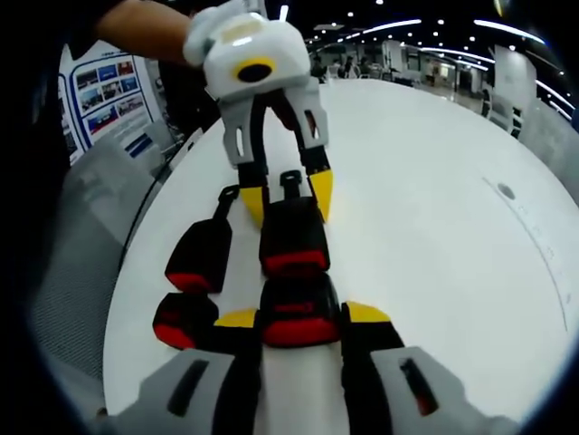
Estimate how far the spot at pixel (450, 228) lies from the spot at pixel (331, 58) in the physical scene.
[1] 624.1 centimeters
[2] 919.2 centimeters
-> 1
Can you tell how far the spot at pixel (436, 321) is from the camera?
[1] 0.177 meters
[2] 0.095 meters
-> 2
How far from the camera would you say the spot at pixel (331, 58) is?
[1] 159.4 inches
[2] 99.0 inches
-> 1
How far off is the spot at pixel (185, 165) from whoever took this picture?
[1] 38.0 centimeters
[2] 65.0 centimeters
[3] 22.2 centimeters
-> 1
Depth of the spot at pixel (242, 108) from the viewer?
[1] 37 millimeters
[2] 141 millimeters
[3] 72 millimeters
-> 2
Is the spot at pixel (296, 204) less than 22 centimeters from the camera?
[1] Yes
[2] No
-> 1
